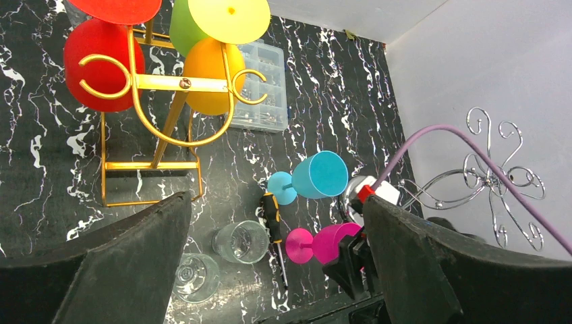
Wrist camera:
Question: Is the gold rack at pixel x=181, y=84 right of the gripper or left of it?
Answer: left

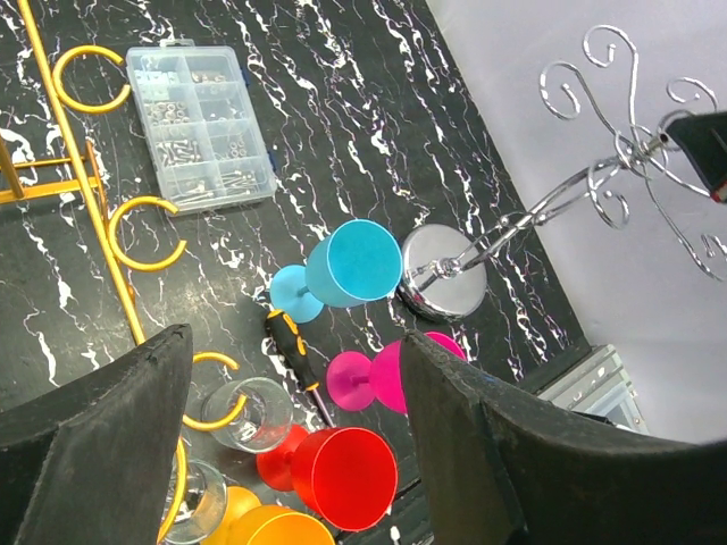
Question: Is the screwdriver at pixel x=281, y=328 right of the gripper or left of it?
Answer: left

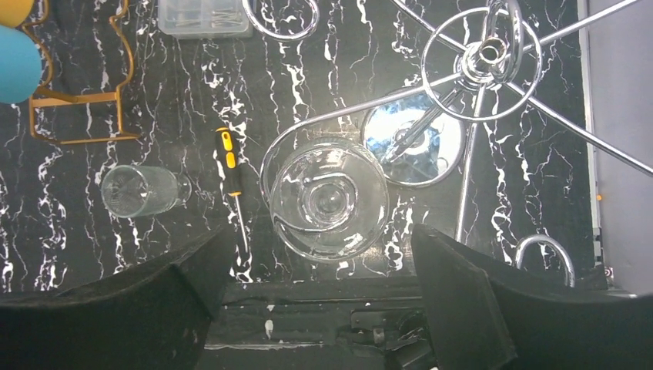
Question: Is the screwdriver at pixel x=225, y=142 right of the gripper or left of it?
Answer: left

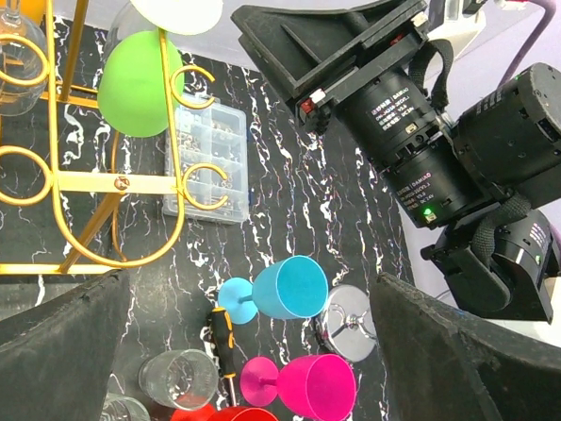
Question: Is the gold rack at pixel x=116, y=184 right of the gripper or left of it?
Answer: left

